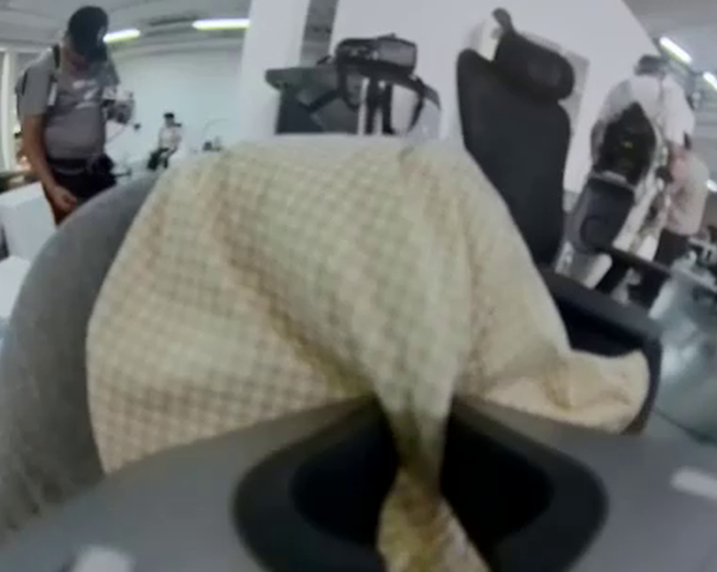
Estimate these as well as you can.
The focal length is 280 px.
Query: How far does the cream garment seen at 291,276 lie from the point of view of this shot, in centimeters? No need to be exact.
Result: about 11 cm
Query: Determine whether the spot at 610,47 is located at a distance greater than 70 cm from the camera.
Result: yep
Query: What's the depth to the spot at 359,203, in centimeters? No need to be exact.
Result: about 11 cm
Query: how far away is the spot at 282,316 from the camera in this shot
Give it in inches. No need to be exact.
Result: about 5 in
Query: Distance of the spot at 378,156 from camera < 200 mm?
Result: yep
